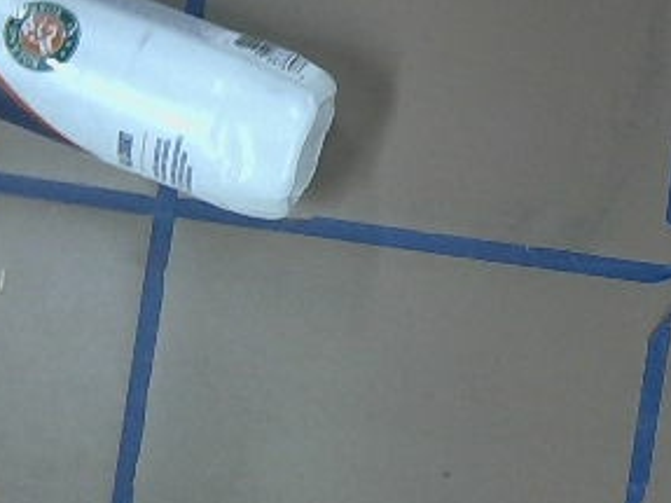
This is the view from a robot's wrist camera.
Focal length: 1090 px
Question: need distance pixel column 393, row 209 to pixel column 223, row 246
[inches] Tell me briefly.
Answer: Somewhere around 3.3 inches.

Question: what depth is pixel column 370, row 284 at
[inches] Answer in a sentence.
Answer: I'd estimate 20.7 inches.

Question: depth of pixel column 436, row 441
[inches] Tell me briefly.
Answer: 20.7 inches from the camera.

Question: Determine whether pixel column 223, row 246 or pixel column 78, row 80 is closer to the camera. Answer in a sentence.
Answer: Pixel column 78, row 80 sits closer.

